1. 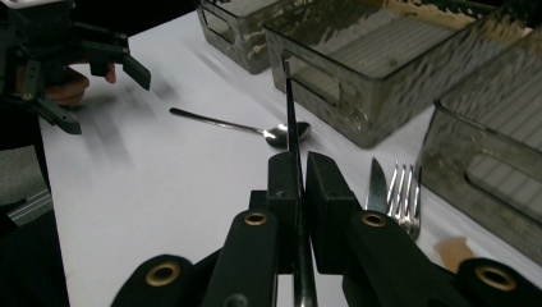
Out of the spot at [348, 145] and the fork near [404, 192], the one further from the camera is the spot at [348, 145].
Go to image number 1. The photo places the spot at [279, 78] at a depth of 318 mm.
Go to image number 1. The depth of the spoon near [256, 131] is 291 mm.
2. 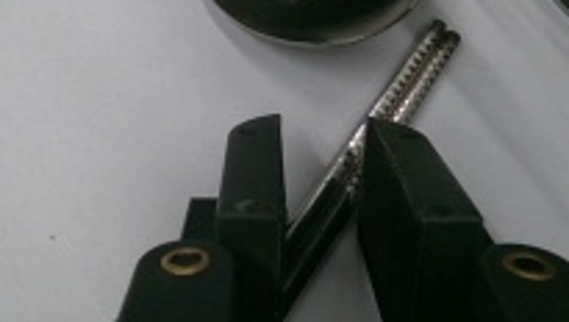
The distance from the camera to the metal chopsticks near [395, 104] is 119 mm.
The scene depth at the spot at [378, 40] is 123 mm.
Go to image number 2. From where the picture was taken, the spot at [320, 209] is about 100 mm away.
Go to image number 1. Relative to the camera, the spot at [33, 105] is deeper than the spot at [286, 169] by 166 mm.
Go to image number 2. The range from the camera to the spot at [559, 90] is 123 mm.
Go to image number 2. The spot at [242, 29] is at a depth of 121 mm.
